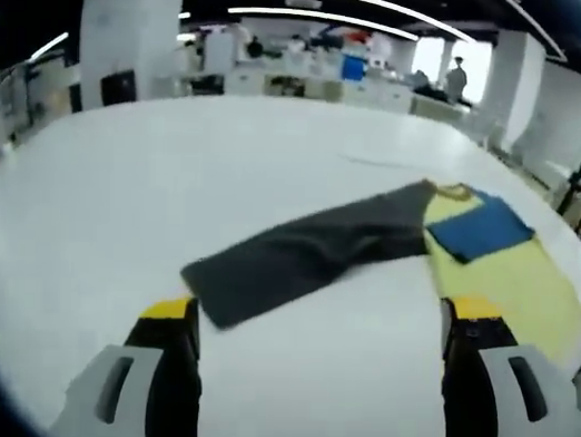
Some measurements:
1. Need the closer of pixel [167, 271] and pixel [375, 132] to the camera.
A. pixel [167, 271]
B. pixel [375, 132]
A.
2. Give the depth of pixel [432, 57] relative to the camera.
A. 4.18 meters
B. 2.78 meters
C. 6.29 meters
A.
3. Is it pixel [335, 6] or pixel [461, 288] that's closer to the camera?
A. pixel [335, 6]
B. pixel [461, 288]
B.
4. what's the real distance pixel [461, 288] to pixel [396, 95]
A. 2.44 meters
B. 0.68 meters
C. 1.04 meters
D. 1.60 meters
A.
5. Depth of pixel [346, 32] minus depth of pixel [396, 95]?
A. 5.43 meters
B. 2.63 meters
C. 1.27 meters
B.
